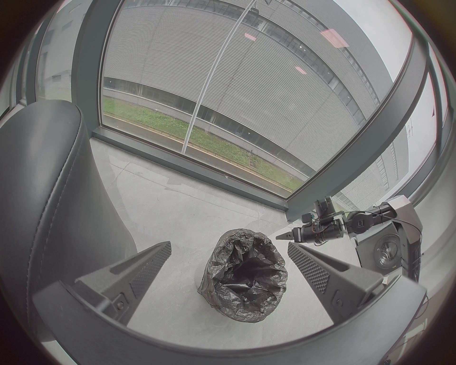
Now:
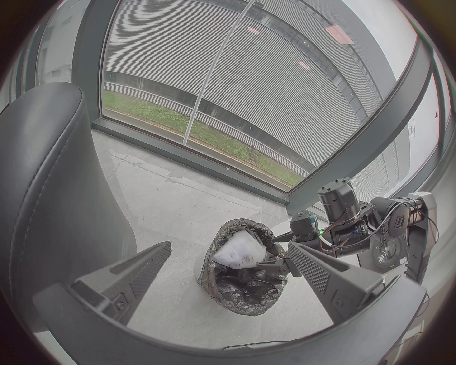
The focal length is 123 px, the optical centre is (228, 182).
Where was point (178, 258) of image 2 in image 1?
[178, 267]
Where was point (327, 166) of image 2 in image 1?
[326, 170]
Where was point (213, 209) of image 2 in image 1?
[213, 217]
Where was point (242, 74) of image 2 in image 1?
[239, 81]
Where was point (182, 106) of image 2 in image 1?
[181, 113]
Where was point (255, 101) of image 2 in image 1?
[253, 107]
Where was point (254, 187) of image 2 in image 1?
[254, 193]
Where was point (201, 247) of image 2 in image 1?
[202, 255]
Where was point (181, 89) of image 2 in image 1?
[178, 97]
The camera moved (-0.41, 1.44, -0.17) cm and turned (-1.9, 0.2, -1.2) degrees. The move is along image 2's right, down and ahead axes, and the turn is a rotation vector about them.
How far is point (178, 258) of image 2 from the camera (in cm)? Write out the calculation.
Match in image 1: (178, 267)
Lens distortion: too large to triangulate
Depth: about 38.3 cm
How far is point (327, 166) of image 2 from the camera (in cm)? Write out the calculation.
Match in image 1: (326, 170)
Lens distortion: too large to triangulate
Depth: about 63.5 cm
